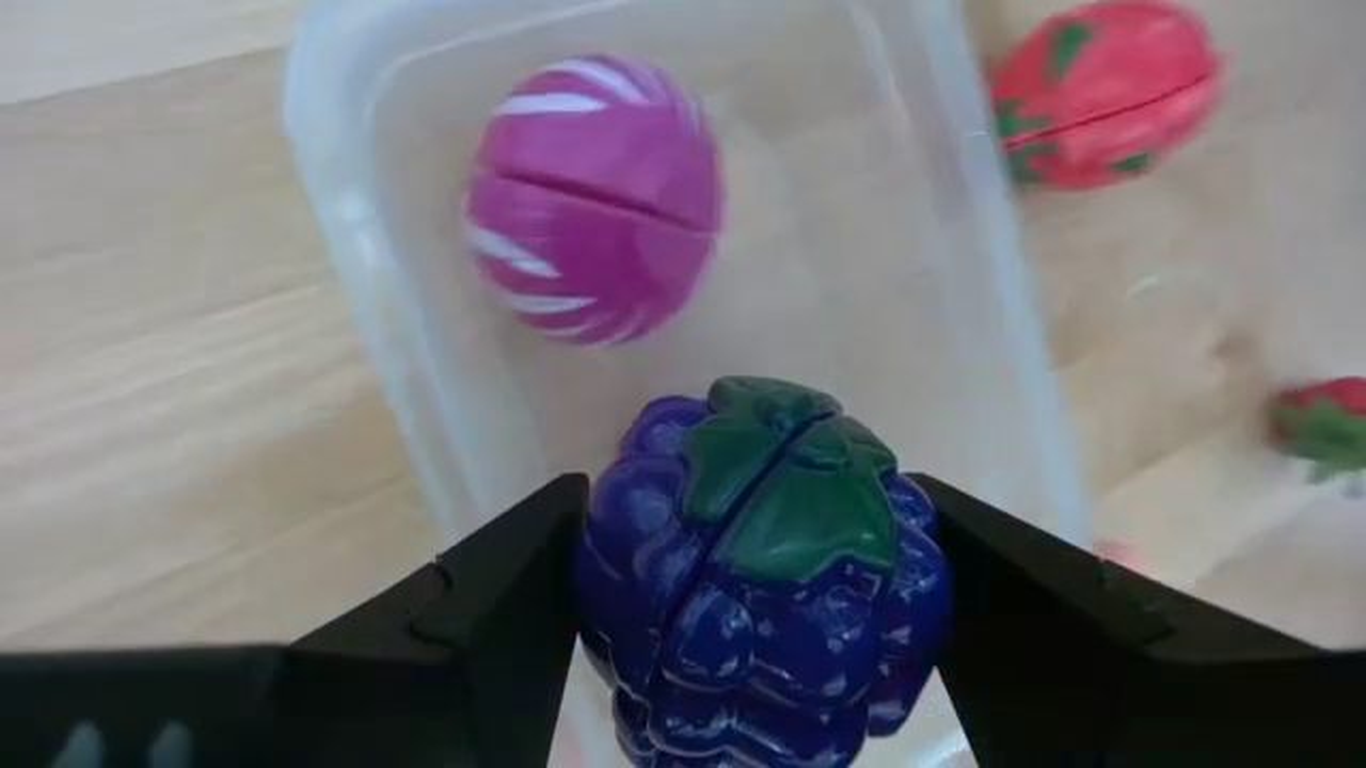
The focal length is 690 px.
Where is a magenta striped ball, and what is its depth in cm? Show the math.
Position in the image: (594, 201)
Opposite edges: (555, 338), (636, 62)
Size in pixels = sqrt((636 - 555)^2 + (338 - 62)^2) = 288 px
True size: about 5.2 cm
Depth = focal length * true size / size in pixels = 690 * 5.2 / 288 = 12.5 cm
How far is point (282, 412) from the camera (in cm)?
14.6
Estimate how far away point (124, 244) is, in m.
0.135
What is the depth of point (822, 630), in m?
0.069
